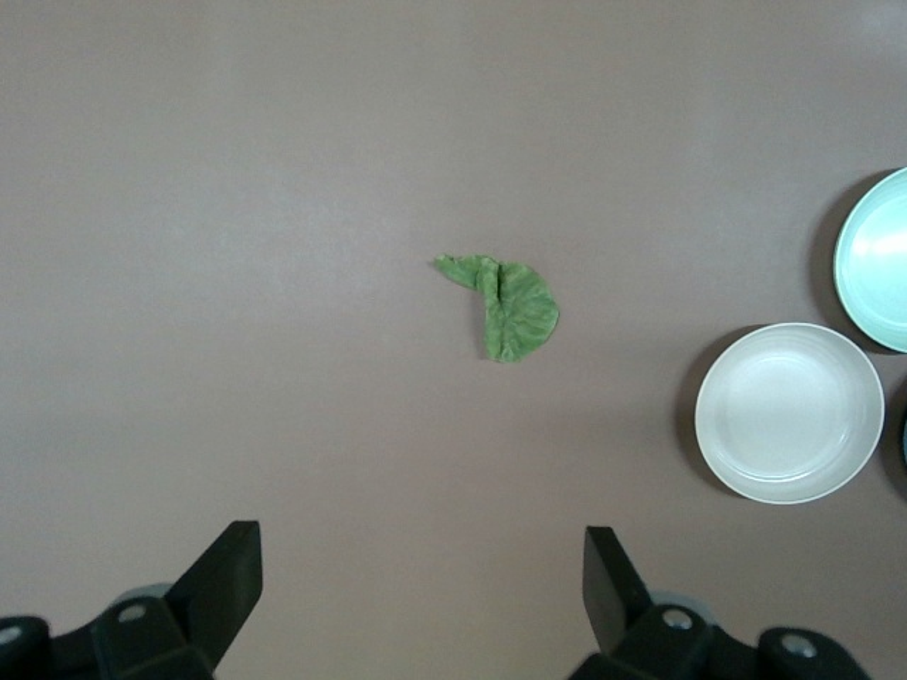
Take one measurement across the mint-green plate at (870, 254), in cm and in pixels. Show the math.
Actual span: about 15.0 cm
Edges: (870, 190), (870, 336)
Span in the image = 336 - 190 = 146 px
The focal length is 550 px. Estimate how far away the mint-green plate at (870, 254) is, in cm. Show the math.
Depth = focal length * actual span / span in the image = 550 * 15.0 / 146 = 56.5 cm
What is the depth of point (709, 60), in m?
0.571
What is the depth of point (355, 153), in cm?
59.4
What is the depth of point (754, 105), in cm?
57.3
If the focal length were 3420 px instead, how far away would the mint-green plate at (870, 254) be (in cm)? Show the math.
Depth = focal length * actual span / span in the image = 3420 * 15.0 / 146 = 351.4 cm
